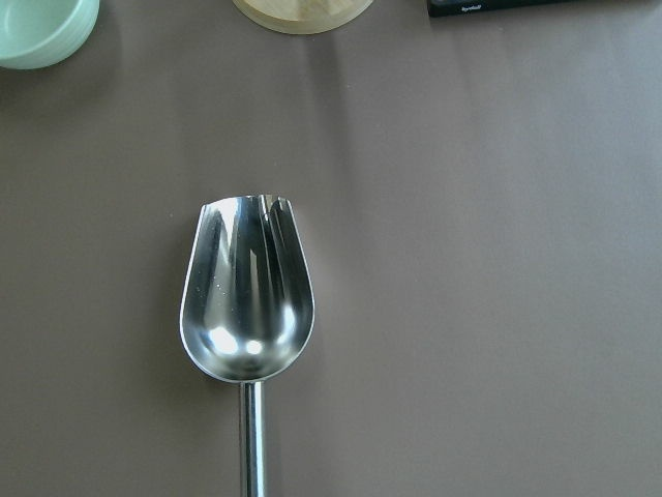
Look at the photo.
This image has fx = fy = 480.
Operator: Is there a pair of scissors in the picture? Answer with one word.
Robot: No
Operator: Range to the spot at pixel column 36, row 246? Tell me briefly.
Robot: Around 396 millimetres.
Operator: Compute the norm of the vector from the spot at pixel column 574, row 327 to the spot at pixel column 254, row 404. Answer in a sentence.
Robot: It comes to 245 millimetres.
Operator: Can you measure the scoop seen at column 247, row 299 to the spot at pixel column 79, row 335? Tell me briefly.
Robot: Roughly 148 millimetres.
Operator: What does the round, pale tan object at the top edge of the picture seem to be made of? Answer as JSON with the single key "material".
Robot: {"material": "wood"}
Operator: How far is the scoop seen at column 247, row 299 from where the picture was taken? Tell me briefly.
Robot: Looks like 354 millimetres.
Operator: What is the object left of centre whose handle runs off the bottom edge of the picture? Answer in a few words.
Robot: A metal scoop
